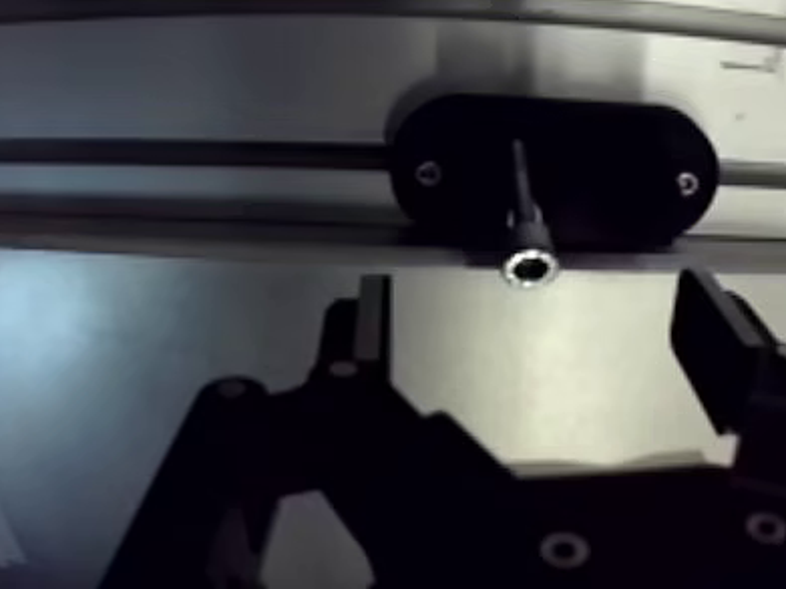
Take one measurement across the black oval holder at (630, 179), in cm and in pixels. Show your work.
Physical size ≈ 10.4 cm
Edge pixels: (389, 170), (719, 182)
Size in the image = sqrt((719 - 389)^2 + (182 - 170)^2) = 330 px
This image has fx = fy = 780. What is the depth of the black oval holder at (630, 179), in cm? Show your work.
Distance from the camera = focal length * physical size / size in the image = 780 * 10.4 / 330 = 24.6 cm
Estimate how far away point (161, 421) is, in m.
0.281
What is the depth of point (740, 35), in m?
0.220
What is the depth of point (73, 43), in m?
0.223
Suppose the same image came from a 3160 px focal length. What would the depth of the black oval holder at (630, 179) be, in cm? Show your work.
Distance from the camera = focal length * physical size / size in the image = 3160 * 10.4 / 330 = 99.6 cm
